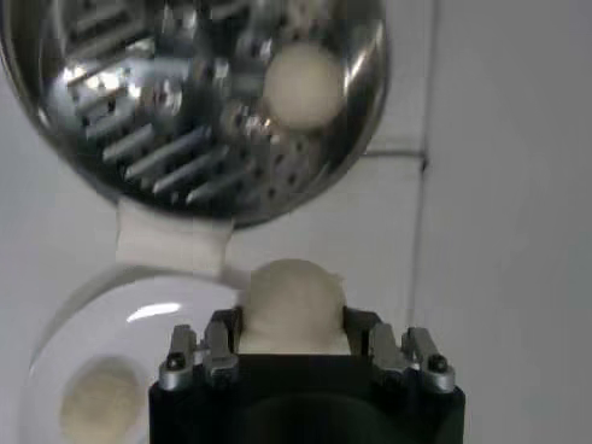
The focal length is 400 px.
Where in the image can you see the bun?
[293,302]

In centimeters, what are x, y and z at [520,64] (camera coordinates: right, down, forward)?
(36.6, -25.7, 66.3)

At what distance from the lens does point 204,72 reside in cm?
39.1

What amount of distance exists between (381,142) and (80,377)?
50.7 cm

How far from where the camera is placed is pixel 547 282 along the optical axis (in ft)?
2.117

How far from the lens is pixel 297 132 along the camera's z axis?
38.6 cm

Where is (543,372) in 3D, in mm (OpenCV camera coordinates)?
(378, 230, 622)

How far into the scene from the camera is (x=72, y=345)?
435 mm

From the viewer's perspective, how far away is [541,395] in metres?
0.621

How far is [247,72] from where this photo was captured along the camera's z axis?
397 millimetres

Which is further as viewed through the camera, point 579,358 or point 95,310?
point 579,358

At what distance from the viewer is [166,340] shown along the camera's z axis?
465mm

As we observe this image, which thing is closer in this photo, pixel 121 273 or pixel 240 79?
pixel 240 79

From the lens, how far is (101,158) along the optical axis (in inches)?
14.39

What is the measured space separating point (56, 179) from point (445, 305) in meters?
0.550

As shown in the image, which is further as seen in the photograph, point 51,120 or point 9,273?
point 9,273

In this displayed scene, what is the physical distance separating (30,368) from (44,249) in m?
0.136

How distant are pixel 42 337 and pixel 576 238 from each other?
80.8 cm
